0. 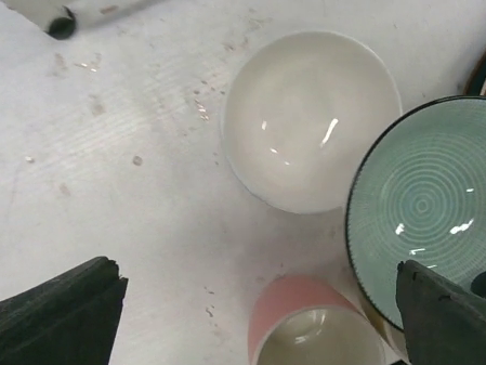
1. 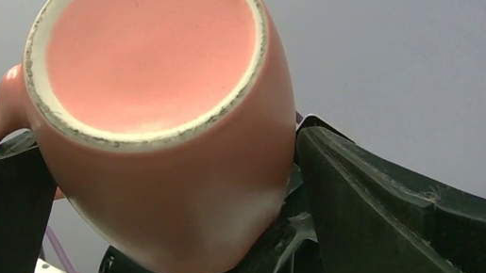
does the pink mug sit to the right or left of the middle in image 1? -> left
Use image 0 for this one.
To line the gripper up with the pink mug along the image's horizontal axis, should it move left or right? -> right
